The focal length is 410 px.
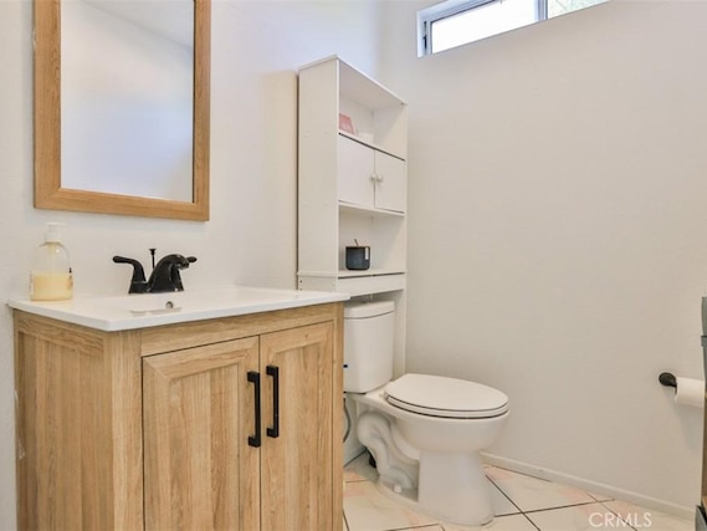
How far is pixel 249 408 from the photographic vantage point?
922 millimetres

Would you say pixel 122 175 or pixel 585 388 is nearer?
pixel 122 175

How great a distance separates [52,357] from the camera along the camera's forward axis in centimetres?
82

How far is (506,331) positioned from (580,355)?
0.31 meters

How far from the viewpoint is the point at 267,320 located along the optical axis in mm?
969

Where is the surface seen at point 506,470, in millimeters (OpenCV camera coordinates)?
(713, 958, 1935)

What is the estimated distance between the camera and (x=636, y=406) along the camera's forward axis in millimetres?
1665

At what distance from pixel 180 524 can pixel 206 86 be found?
1.18 meters

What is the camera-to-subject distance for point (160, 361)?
0.76 m

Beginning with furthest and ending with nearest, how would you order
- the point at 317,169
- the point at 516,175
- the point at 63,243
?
the point at 516,175, the point at 317,169, the point at 63,243

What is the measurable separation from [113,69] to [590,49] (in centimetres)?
179

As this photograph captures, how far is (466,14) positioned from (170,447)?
2273 mm

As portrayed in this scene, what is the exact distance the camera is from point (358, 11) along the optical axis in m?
2.03

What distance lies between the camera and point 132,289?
1072 mm

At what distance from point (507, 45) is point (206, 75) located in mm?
1388

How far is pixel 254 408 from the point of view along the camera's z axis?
0.93 m

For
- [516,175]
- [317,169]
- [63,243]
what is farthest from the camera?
[516,175]

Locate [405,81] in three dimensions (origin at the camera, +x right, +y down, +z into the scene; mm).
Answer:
(276, -976, 2183)

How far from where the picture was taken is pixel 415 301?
84.5 inches

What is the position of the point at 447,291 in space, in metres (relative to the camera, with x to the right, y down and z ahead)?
(0.47, 0.13, 2.06)

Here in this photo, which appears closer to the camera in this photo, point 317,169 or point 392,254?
point 317,169

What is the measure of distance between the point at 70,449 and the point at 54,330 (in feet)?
0.77

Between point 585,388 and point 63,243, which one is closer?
point 63,243
